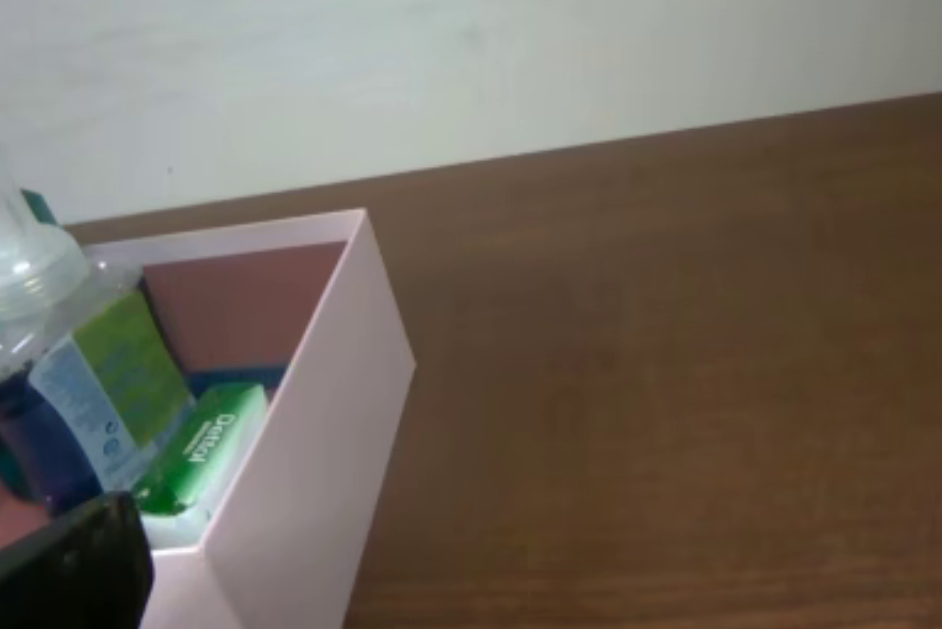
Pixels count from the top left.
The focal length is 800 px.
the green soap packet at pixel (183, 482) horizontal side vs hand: left
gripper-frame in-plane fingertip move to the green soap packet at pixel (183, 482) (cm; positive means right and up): -10.2, -9.0
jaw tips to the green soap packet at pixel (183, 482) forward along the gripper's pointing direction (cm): 11.1
